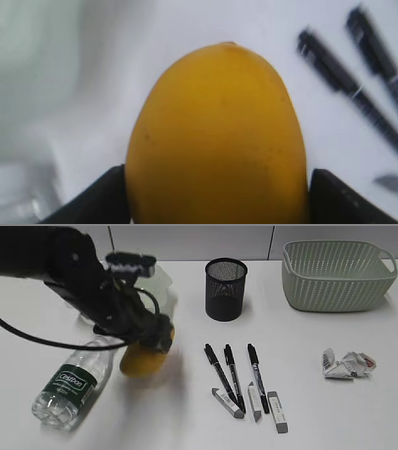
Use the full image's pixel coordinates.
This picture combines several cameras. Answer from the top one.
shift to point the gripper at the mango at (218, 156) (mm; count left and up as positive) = [1, 31]
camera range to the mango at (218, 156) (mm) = 89
